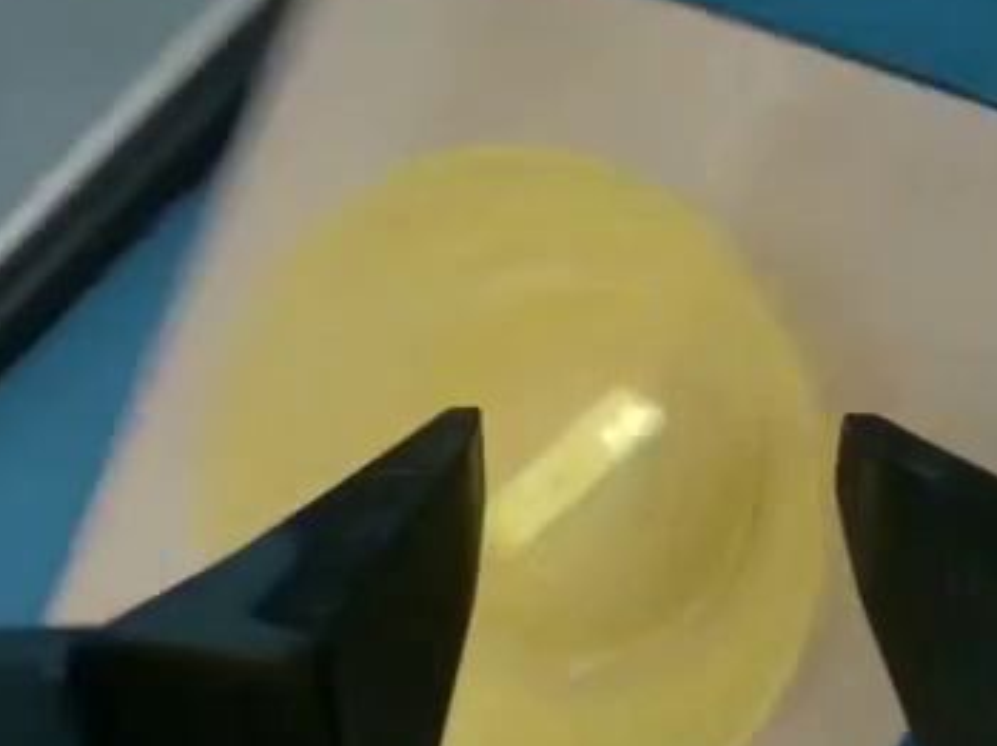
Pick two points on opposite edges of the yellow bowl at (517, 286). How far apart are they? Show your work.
Real size ≈ 15.0 cm
Opposite edges: (315, 236), (768, 716)
Size in the image = √((768 − 315)² + (716 − 236)²) = 660 px
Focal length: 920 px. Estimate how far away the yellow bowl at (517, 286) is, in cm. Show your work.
Depth = focal length × real size / size in the image = 920 × 15.0 / 660 = 20.9 cm
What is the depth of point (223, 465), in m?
0.235
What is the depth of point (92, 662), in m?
0.036
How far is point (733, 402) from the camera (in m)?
0.192
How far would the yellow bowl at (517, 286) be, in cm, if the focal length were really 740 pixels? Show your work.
Depth = focal length × real size / size in the image = 740 × 15.0 / 660 = 16.8 cm
